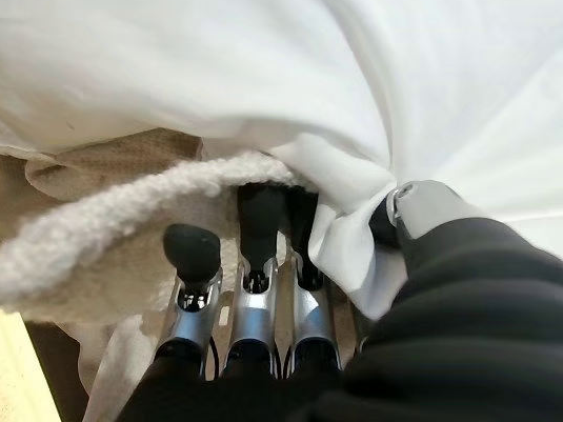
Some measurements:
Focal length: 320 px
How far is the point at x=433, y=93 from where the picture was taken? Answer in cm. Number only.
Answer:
12.2
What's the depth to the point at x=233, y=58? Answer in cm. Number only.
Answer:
10.2
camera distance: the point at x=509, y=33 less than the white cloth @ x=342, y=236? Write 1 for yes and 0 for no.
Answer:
0
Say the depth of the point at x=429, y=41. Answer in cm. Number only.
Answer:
11.9
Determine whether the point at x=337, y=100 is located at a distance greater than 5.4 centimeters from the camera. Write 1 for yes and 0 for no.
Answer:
1
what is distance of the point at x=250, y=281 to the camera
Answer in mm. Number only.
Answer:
106
